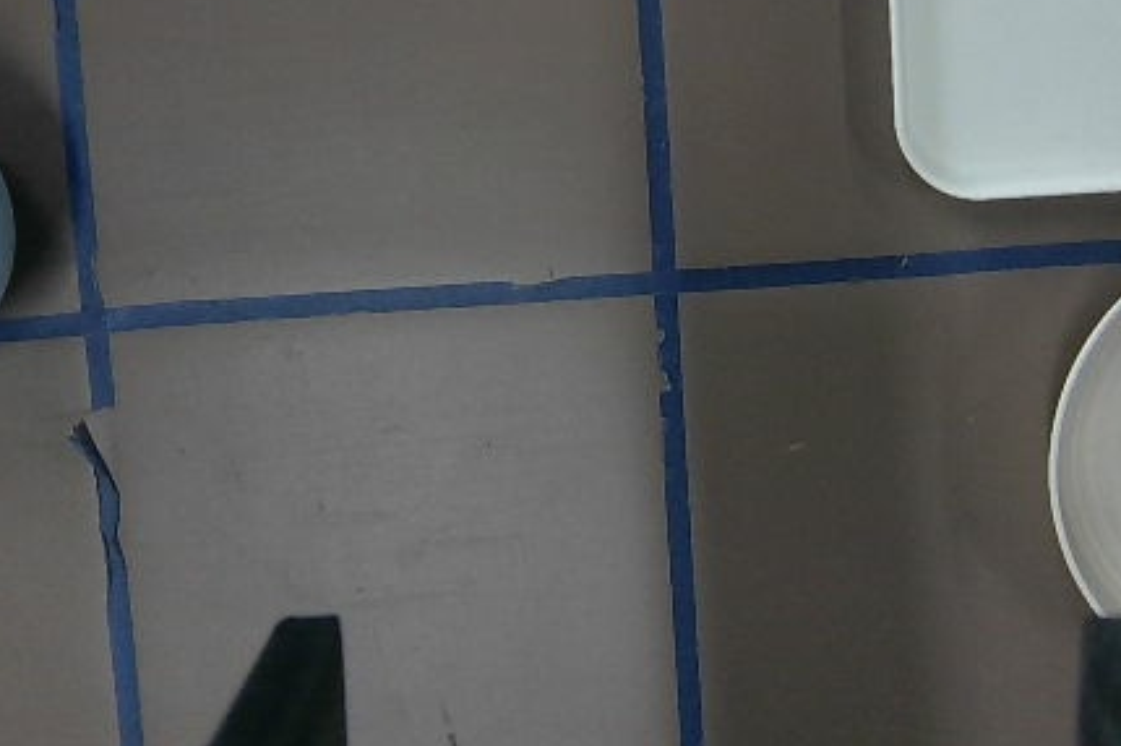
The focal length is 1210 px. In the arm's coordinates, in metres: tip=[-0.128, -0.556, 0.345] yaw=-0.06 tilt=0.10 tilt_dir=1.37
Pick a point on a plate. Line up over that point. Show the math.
Plate: pixel (1101, 470)
Going straight down, the gripper lands at: (635, 335)
Offset right in the picture ≈ 0.194 m
Offset up in the picture ≈ -0.059 m
Picture right, in the arm's axes = (cos(yaw), sin(yaw)) = (cos(-0.06), sin(-0.06)) = (0.998, -0.060)
Picture up, in the arm's axes = (-sin(yaw), cos(yaw)) = (0.060, 0.998)
Move = offset right * picture right + offset up * picture up = 0.194 * (0.998, -0.060) + (-0.059) * (0.060, 0.998) = (0.190, -0.071) m
New position = tip + move = (-0.128, -0.556) + (0.190, -0.071) = (0.062, -0.627) m
Distance to move = sqrt(0.190^2 + (-0.071)^2) = 0.203 m
Lined up before the move (within 0.02 m)? 0.203 >= 0.02, so no
